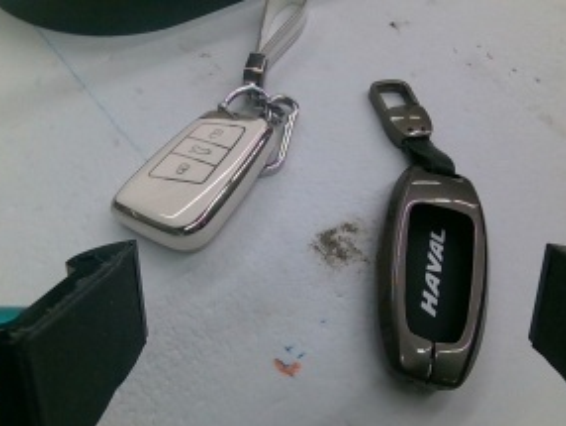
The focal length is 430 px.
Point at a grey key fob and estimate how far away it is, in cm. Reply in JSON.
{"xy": [432, 244], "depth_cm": 16.5}
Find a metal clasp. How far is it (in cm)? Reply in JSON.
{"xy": [406, 123], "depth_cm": 20.2}
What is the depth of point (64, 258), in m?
0.16
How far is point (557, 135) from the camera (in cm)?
22.2
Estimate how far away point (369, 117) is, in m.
0.21
